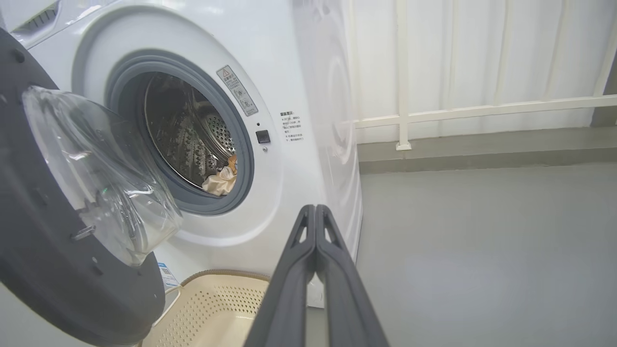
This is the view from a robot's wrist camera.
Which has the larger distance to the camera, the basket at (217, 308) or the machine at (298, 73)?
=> the basket
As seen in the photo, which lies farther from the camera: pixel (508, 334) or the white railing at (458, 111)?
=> the white railing at (458, 111)
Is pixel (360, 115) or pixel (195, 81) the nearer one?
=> pixel (195, 81)
